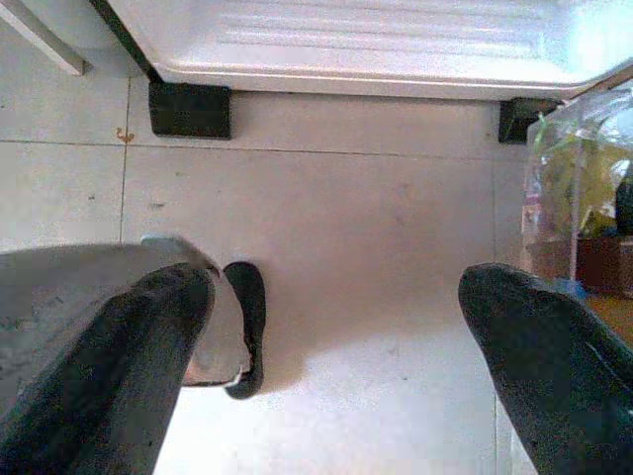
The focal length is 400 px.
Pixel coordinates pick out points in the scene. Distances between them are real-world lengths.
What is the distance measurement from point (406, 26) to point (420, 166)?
0.195 metres

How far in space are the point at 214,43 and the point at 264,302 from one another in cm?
35.3

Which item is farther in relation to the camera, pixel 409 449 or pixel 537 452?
pixel 409 449

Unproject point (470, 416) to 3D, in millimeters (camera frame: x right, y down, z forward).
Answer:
(231, 272, 600)

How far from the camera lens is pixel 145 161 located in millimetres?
571

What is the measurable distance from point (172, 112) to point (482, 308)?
1.827 feet

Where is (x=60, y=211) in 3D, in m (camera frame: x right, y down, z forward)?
(-0.363, -0.033, 0.567)

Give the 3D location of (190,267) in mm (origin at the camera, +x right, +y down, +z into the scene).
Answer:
(-30, 8, 96)

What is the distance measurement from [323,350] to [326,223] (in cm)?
18.8

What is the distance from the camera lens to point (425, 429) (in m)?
0.597

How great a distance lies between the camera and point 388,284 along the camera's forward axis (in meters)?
0.596

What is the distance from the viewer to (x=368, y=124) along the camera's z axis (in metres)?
0.580

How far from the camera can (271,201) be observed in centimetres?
58.2

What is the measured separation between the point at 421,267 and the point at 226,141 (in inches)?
13.40

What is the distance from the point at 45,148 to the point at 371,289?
510 mm

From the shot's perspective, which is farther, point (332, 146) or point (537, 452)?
point (332, 146)

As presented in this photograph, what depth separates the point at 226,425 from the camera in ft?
1.908

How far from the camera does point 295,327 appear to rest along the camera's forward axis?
58.8cm

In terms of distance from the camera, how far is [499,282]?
8.5 cm

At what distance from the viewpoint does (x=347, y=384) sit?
1.945 ft
